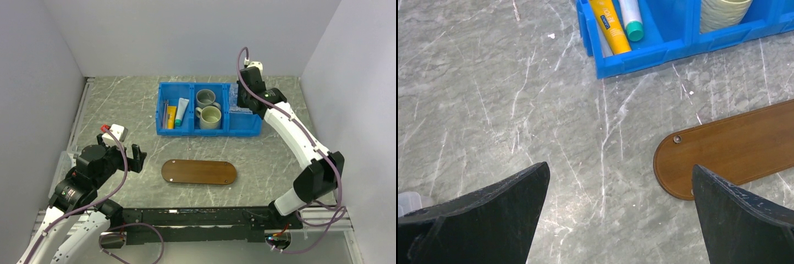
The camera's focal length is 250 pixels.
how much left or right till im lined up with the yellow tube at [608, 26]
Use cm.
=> Left by 3 cm.
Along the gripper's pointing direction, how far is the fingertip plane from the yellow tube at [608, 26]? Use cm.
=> 33 cm.
